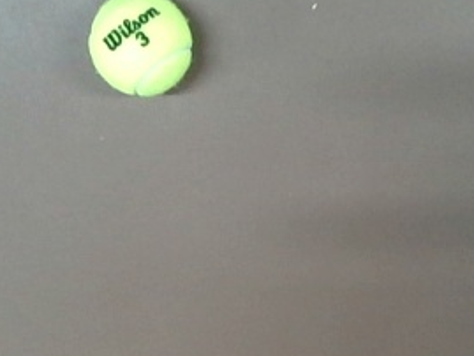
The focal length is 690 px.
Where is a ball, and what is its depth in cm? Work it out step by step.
Position in the image: (140, 41)
Edges: (88, 44), (191, 44)
Apparent size = 191 - 88 = 103 px
Real size ~ 6.7 cm
Distance = focal length * real size / apparent size = 690 * 6.7 / 103 = 44.9 cm
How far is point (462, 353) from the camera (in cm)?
57.8
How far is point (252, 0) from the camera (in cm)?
48.5
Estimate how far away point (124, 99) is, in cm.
50.9
